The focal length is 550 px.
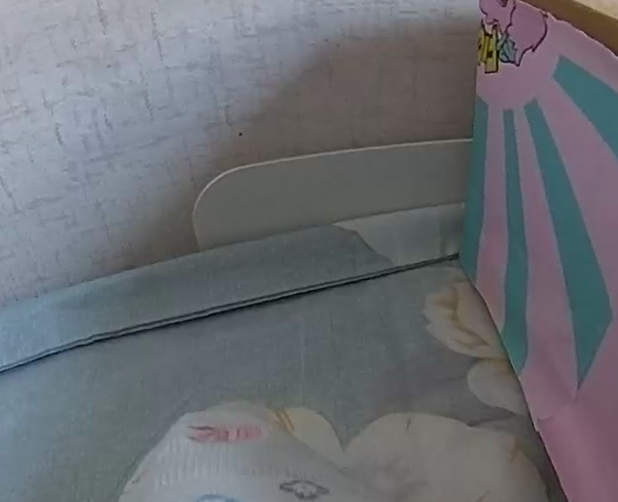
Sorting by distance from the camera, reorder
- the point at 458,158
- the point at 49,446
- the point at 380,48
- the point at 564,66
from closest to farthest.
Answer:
the point at 564,66 < the point at 49,446 < the point at 380,48 < the point at 458,158

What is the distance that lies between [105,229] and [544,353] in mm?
137

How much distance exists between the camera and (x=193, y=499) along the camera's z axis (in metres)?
0.081

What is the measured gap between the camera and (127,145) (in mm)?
158

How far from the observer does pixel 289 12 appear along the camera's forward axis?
144mm

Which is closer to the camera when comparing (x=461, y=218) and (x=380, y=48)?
(x=380, y=48)

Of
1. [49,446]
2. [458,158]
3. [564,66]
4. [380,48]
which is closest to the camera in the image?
[564,66]

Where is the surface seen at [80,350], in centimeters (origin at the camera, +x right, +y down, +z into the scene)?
(-7.3, 2.9, 16.3)

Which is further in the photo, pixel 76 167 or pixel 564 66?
pixel 76 167

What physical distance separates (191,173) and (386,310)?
73mm

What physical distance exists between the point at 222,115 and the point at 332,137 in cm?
3.5

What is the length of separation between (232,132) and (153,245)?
1.84 inches

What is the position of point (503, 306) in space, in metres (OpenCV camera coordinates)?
(0.056, 0.014, 0.150)

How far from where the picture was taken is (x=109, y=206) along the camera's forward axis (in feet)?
0.550

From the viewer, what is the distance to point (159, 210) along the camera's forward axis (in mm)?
172

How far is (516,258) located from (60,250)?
5.57 inches

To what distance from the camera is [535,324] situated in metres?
0.132

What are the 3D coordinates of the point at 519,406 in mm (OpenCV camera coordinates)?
(57, 39, 136)

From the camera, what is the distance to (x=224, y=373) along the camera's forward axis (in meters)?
0.151

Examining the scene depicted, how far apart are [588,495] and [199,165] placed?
14.0 cm

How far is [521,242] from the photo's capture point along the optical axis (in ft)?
0.443

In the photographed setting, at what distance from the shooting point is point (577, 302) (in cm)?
11.1

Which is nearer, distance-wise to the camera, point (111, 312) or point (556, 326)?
point (556, 326)
